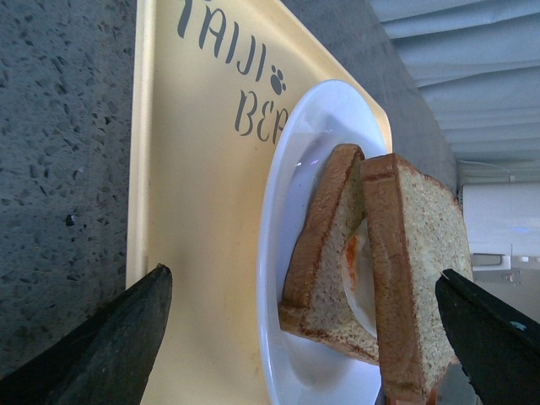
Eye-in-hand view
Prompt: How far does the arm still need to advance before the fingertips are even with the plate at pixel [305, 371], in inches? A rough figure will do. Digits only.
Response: 1

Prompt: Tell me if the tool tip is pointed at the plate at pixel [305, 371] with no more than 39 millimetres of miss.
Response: nope

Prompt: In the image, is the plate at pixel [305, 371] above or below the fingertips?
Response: below

